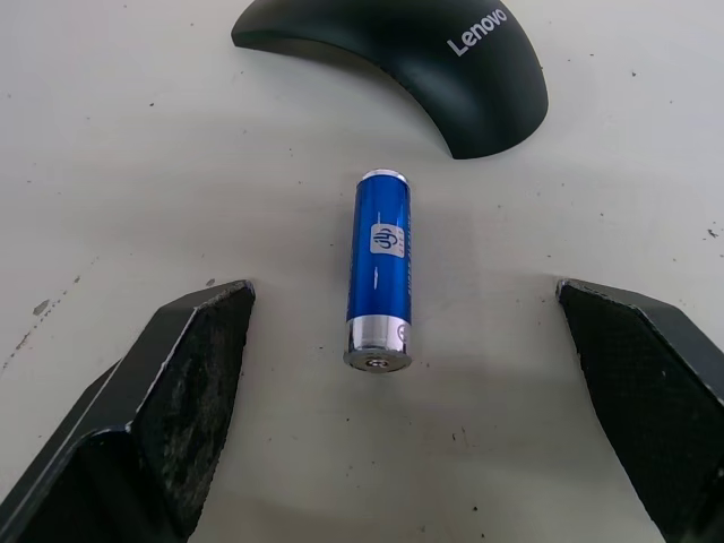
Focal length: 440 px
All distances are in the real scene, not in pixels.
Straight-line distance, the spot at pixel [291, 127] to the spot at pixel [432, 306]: 3 inches.
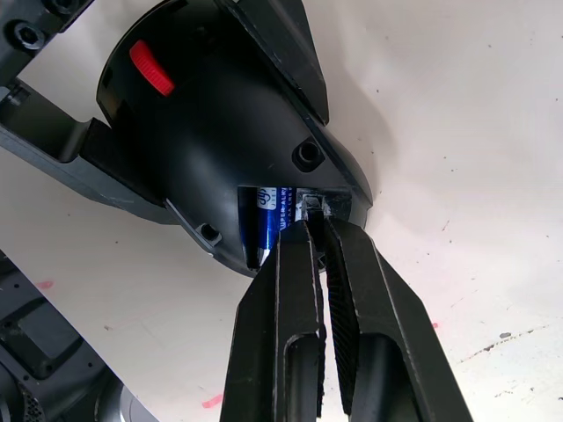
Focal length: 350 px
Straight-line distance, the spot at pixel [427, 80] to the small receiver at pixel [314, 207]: 2 inches.
